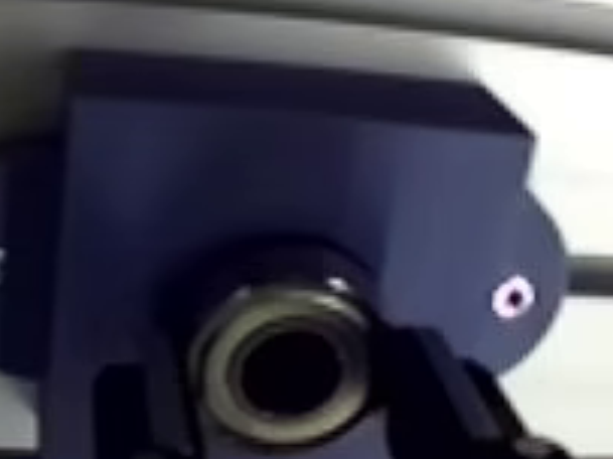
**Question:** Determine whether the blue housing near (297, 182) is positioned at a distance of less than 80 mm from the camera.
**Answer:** No.

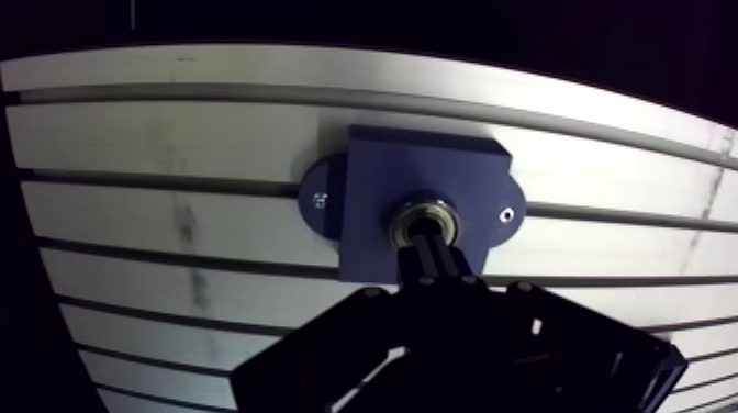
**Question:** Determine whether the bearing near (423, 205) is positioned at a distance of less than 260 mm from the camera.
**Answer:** Yes.

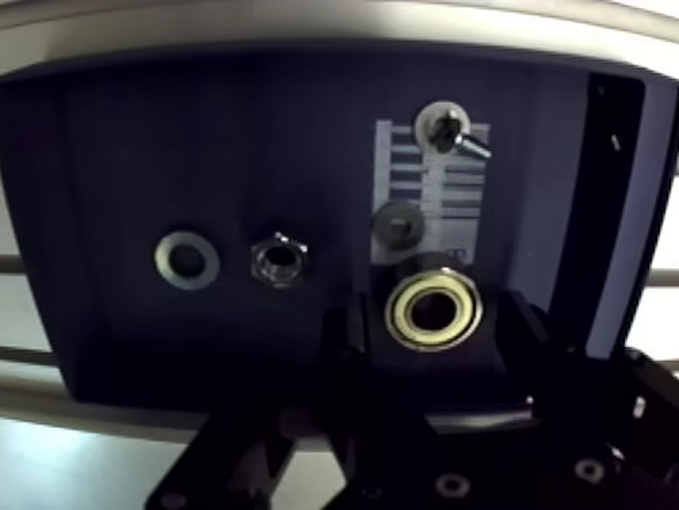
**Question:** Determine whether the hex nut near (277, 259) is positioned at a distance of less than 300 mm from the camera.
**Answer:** Yes.

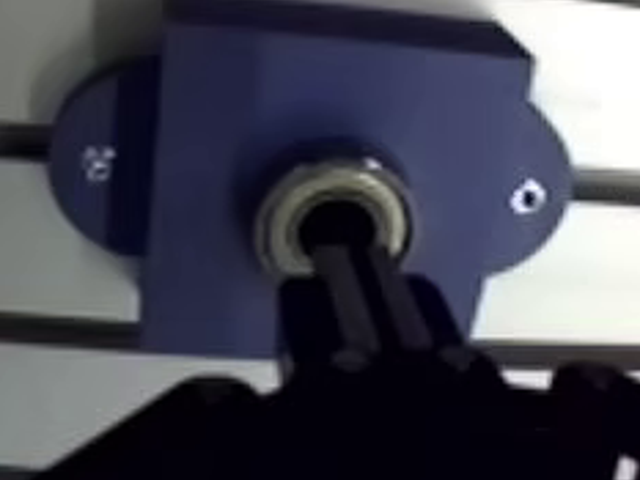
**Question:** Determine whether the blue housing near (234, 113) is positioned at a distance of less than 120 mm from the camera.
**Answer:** No.

